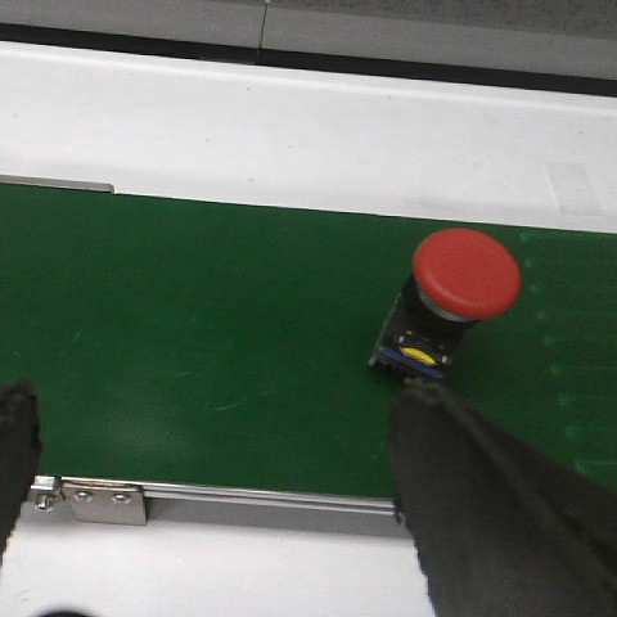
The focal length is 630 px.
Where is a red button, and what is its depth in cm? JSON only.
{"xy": [465, 270], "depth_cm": 24.3}
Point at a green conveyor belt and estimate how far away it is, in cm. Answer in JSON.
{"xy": [192, 339], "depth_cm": 29.1}
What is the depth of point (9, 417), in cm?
9.7
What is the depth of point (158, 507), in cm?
31.7
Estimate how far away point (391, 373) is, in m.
0.29
